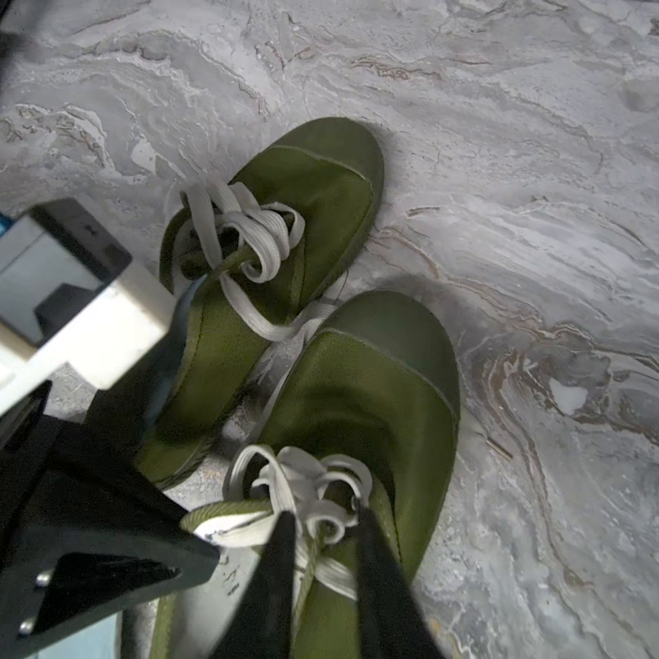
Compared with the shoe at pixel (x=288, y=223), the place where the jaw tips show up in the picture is lower.
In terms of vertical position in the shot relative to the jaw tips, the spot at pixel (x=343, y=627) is further down.
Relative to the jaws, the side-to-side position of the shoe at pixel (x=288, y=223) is 2.4 cm left.
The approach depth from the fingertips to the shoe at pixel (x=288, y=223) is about 13.9 cm.
